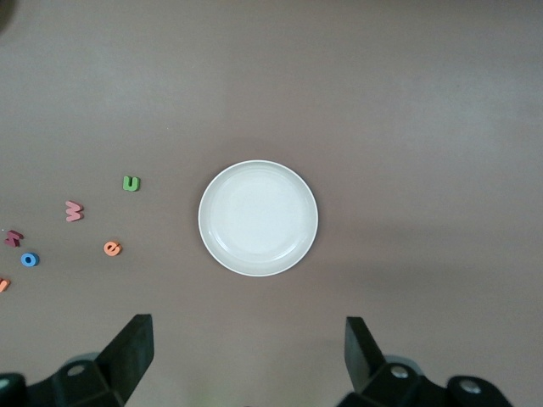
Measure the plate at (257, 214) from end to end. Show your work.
Actual span ≈ 19.8 cm
Edges: (198, 218), (317, 218)
Apparent span = 317 − 198 = 119 px
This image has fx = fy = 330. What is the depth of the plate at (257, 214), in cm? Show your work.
Distance = focal length × actual span / apparent span = 330 × 19.8 / 119 = 54.9 cm
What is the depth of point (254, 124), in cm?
54.2
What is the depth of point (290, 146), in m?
0.55
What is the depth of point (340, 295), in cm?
59.6
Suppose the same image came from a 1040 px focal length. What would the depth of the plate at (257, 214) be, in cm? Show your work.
Distance = focal length × actual span / apparent span = 1040 × 19.8 / 119 = 173.0 cm
